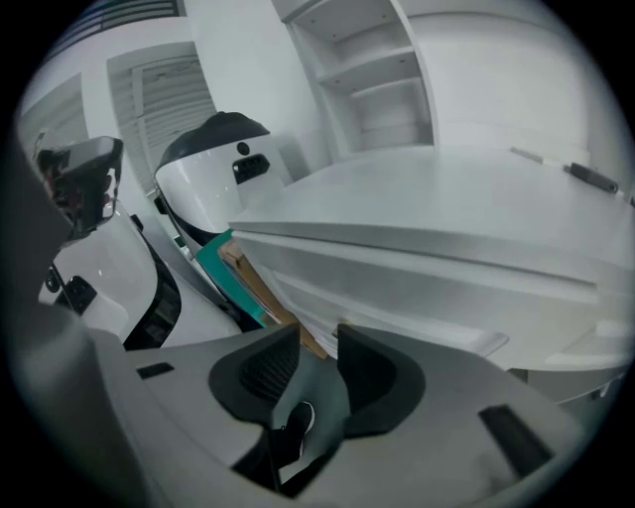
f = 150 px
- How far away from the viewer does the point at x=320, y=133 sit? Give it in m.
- approx. 0.603 metres
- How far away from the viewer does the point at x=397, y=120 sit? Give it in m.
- approx. 0.406 metres
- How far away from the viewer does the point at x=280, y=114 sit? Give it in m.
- approx. 0.629 metres
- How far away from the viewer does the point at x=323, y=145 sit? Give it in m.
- approx. 0.637 metres
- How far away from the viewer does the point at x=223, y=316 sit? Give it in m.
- approx. 0.609 metres
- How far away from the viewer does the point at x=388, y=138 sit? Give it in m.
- approx. 0.462 metres
